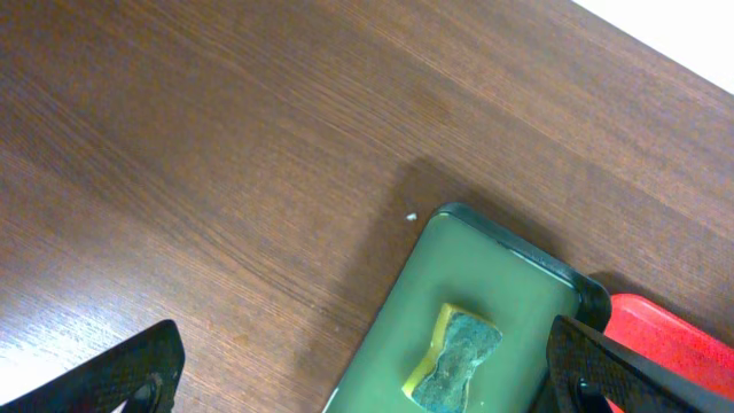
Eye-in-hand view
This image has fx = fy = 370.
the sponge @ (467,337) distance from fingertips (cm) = 27
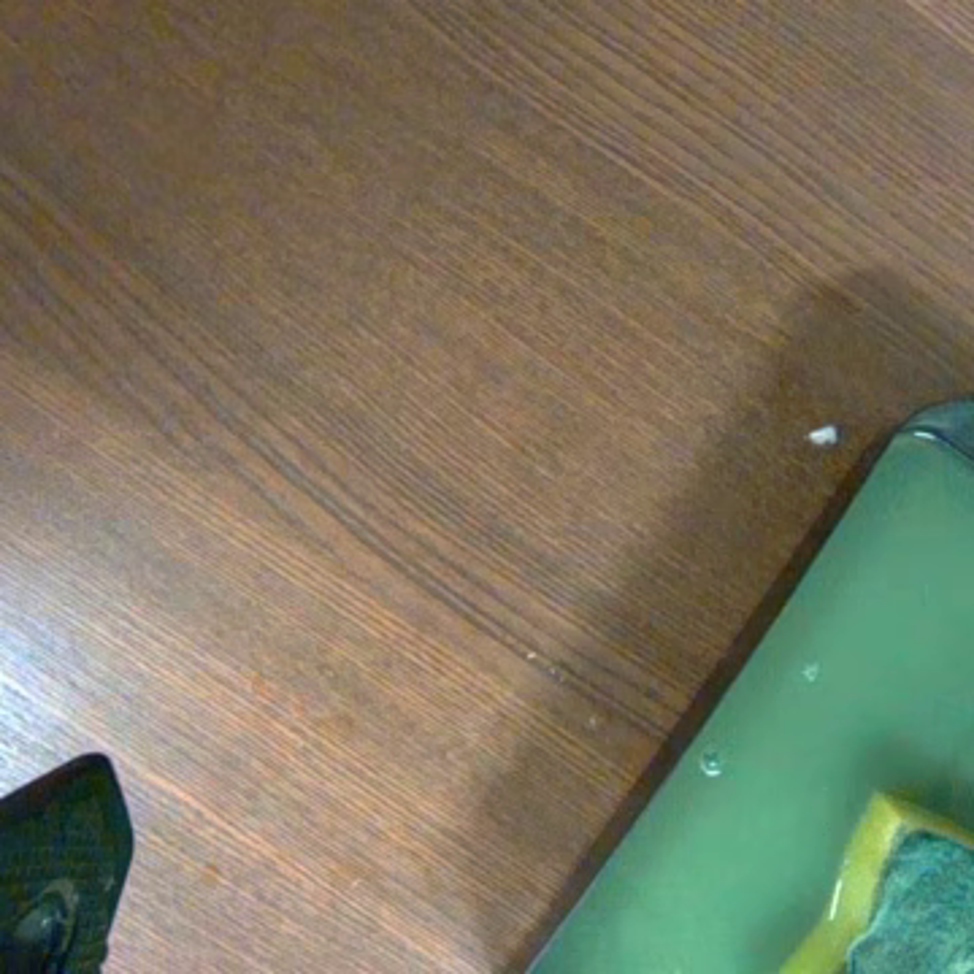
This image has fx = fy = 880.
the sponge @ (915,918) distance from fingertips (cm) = 24
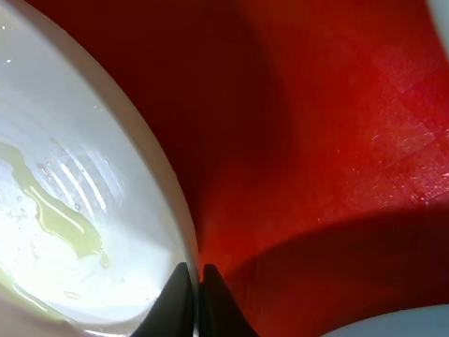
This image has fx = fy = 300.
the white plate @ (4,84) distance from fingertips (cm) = 9
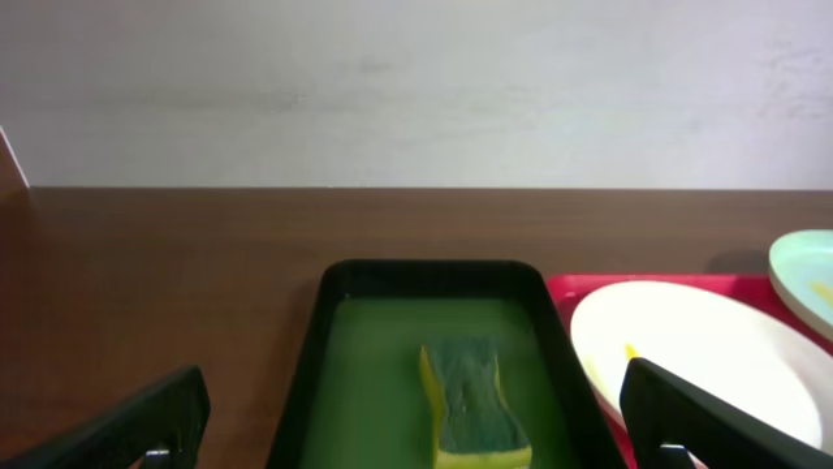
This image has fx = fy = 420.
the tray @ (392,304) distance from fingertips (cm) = 29
